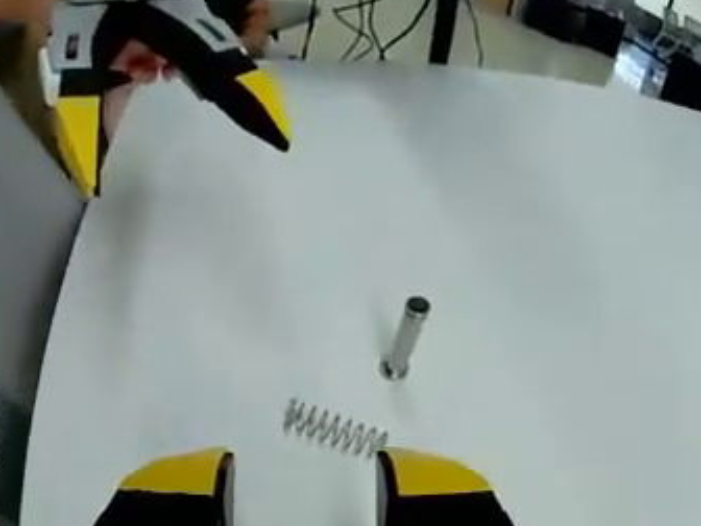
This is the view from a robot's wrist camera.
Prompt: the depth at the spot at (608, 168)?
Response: 452 mm

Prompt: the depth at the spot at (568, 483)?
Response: 199 mm

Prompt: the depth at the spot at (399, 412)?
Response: 223 mm

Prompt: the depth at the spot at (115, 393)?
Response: 205 mm

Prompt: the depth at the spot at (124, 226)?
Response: 294 mm

